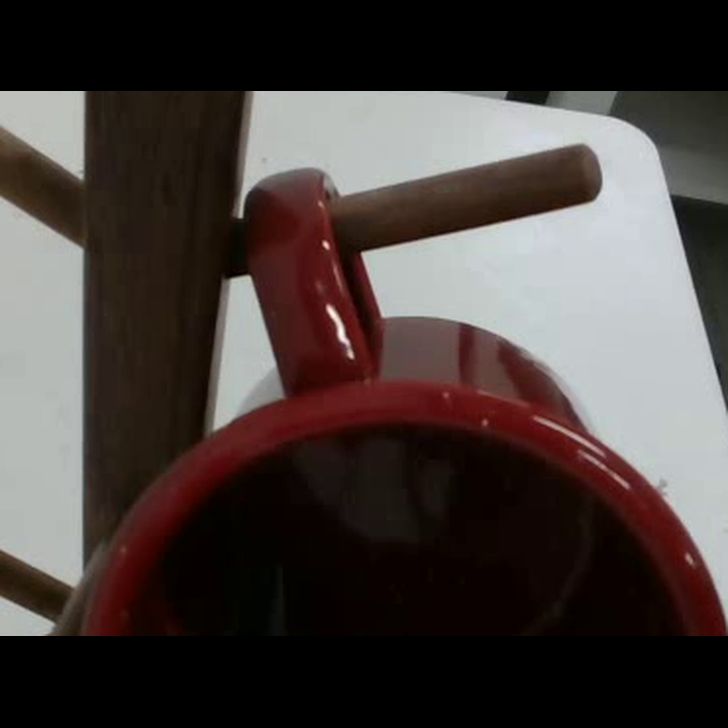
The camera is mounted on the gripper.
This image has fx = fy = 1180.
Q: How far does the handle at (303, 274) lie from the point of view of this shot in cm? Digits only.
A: 18.1
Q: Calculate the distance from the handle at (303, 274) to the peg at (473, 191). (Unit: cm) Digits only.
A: 2.9
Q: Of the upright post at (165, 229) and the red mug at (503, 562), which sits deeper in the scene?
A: red mug
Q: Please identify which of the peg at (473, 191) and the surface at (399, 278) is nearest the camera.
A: peg at (473, 191)
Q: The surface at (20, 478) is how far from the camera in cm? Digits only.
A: 47.0
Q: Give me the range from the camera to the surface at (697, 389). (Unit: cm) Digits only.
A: 58.4
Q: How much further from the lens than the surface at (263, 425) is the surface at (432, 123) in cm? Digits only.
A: 51.7
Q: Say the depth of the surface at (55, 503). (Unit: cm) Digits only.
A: 46.5
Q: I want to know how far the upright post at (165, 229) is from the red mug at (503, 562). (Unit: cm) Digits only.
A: 10.8
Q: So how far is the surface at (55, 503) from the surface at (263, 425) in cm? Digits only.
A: 32.2
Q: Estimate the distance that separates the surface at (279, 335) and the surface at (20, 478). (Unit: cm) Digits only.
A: 32.0
